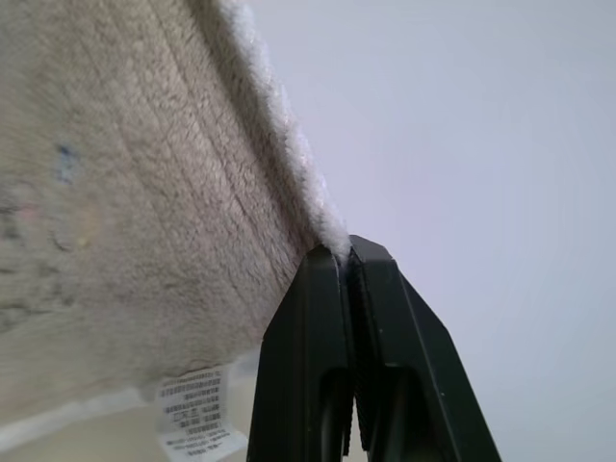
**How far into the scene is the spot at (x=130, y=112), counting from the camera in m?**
About 0.098 m

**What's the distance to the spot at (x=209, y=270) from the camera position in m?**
About 0.107 m

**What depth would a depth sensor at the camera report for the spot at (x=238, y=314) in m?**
About 0.111 m

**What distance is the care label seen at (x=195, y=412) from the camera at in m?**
About 0.115 m

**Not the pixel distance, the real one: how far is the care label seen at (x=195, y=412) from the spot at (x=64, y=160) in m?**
About 0.083 m

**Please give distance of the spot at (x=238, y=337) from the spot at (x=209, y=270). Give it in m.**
About 0.022 m

